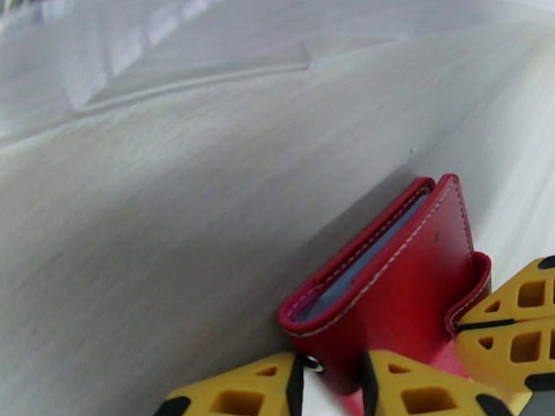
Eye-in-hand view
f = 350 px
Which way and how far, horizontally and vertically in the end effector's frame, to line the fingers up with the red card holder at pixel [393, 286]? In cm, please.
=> right: 1.7 centimetres and up: 2.3 centimetres
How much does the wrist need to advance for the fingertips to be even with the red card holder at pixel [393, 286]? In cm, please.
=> 1.3 centimetres
